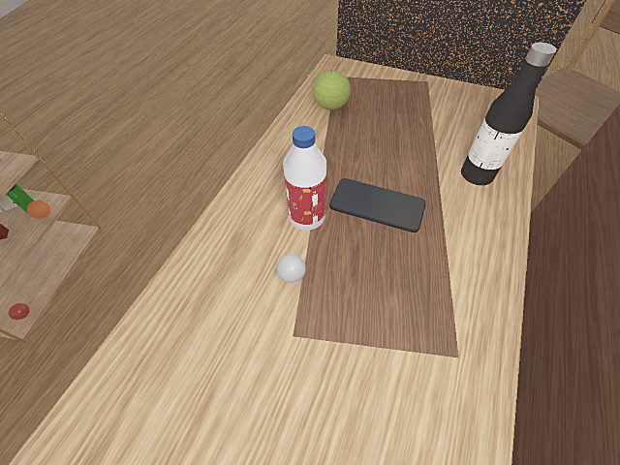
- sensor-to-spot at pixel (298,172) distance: 47.1 centimeters.
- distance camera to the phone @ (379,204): 59.0 centimeters.
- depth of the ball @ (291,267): 48.4 centimeters.
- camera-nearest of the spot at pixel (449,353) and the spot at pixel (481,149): The spot at pixel (449,353).
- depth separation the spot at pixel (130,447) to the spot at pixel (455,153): 27.6 centimeters.
